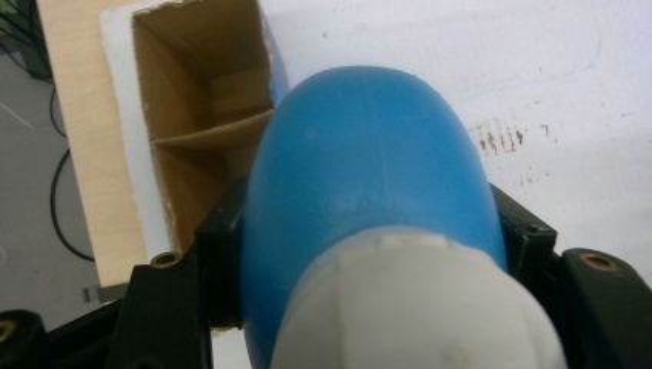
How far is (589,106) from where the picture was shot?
399 mm

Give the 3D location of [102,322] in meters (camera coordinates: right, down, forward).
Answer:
(-0.046, 0.028, 0.068)

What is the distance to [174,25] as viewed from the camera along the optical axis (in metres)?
0.277

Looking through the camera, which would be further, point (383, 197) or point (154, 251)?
point (154, 251)

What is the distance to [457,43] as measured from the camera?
1.319 ft

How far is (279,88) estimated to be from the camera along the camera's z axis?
0.280 metres

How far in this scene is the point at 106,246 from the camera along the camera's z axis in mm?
441

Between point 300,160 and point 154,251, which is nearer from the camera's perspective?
point 300,160

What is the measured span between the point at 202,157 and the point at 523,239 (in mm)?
312

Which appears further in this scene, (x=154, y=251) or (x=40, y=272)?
(x=40, y=272)

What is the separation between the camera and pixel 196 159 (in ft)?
1.050

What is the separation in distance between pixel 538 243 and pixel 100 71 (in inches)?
20.56

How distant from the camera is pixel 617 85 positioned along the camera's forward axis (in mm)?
397

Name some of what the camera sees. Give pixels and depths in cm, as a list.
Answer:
- blue bottle (369, 176): 7.3 cm
- open cardboard box (200, 116): 36.1 cm

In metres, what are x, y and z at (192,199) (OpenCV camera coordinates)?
(-0.119, 0.013, 0.297)

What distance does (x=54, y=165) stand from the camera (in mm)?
1109

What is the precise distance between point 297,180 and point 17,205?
1470 millimetres

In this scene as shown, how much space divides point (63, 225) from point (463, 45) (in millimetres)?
1306
